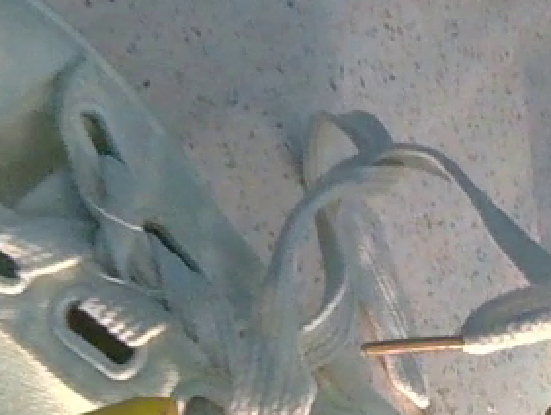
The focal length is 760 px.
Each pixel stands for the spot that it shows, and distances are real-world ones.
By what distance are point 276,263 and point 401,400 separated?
14.6 centimetres

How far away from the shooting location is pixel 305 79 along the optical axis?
0.296 metres

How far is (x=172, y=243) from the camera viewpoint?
0.180 metres

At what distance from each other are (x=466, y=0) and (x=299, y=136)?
140 millimetres

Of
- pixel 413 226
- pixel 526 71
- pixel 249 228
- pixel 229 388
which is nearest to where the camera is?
pixel 229 388

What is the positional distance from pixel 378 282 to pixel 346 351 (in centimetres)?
11.5

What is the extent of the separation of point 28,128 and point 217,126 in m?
0.098

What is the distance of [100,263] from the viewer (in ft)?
0.542

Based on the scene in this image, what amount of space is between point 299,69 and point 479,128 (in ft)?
0.334

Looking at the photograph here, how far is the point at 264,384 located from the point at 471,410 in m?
0.189

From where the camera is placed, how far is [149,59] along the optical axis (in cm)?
26.0

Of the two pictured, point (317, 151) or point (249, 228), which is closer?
point (249, 228)

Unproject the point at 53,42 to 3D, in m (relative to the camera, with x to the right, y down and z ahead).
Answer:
(-0.053, -0.040, 0.187)

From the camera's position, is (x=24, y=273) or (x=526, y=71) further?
(x=526, y=71)

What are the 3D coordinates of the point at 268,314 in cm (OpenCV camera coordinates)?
(-0.1, 2.0, 14.7)

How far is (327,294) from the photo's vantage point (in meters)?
0.169

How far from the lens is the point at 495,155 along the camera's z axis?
0.350 meters

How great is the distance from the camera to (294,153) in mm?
285

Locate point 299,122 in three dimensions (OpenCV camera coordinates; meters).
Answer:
(0.010, -0.033, 0.290)

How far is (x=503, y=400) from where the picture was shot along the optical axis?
31.1 centimetres

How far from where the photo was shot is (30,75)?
18.0 centimetres

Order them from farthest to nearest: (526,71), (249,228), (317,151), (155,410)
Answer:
(526,71) > (317,151) > (249,228) > (155,410)

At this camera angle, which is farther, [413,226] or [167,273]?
[413,226]
